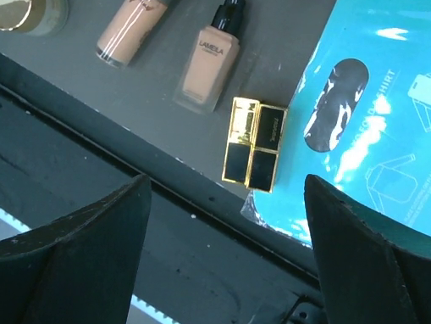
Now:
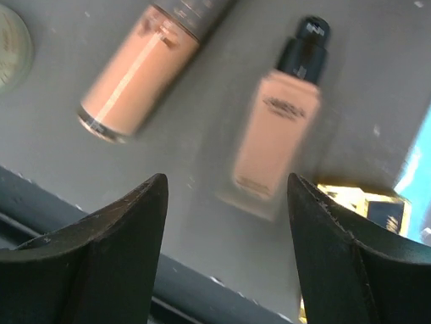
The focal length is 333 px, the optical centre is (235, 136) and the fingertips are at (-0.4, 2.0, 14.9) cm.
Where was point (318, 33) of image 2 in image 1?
[235, 3]
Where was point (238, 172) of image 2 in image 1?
[185, 86]
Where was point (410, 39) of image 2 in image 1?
[303, 7]
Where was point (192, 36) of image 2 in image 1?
[161, 2]
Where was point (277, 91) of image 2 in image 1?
[207, 38]
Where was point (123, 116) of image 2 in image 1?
[122, 52]
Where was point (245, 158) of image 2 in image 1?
[188, 78]
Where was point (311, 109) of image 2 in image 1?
[227, 49]
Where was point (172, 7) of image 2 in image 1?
out of view
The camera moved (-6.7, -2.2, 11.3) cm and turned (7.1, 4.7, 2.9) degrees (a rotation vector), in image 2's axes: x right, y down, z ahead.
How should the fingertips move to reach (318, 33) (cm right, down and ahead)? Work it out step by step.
Match in image 1: (235, 3)
Lens distortion: small
With the camera's turn undone = (235, 3) rotated by (-7.1, -4.7, -2.9) degrees = (203, 49)
Disparity in x = 203 − 318 = -115 px
Pixels from centre = 203 − 235 = -32 px
Depth = (focal length × move right − pixels from centre × move ahead) / disparity = (333 × (-6.7) − (-32) × 11.3) / (-115) = (-2231.1 − (-361.6)) / (-115) = -1869.5 / (-115) = 16.3 cm
Right of the camera = (x − centre x) × depth / focal length = (318 − 235) × 16.3 / 333 = 4.1 cm
Down from the camera = (y − centre y) × depth / focal length = (33 − 136) × 16.3 / 333 = -5.0 cm
Offset = (right, down, depth) − fingertips = (4.1, -5.0, 16.3) − (-0.4, 2.0, 14.9) = (4.5, -7.0, 1.4) cm
If I closed now, would that point be between the fingertips? no
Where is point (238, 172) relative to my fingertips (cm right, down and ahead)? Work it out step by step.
Match in image 1: (185, 86)
Lens distortion: small
With the camera's turn undone = (185, 86) rotated by (-7.1, -4.7, -2.9) degrees = (156, 130)
Disparity in x = 156 − 238 = -82 px
Pixels from centre = 156 − 235 = -79 px
Depth = (focal length × move right − pixels from centre × move ahead) / disparity = (333 × (-6.7) − (-79) × 11.3) / (-82) = (-2231.1 − (-892.7)) / (-82) = -1338.4 / (-82) = 16.3 cm
Right of the camera = (x − centre x) × depth / focal length = (238 − 235) × 16.3 / 333 = 0.1 cm
Down from the camera = (y − centre y) × depth / focal length = (172 − 136) × 16.3 / 333 = 1.8 cm
Offset = (right, down, depth) − fingertips = (0.1, 1.8, 16.3) − (-0.4, 2.0, 14.9) = (0.5, -0.2, 1.4) cm
If I closed now, would that point be between the fingertips? maybe
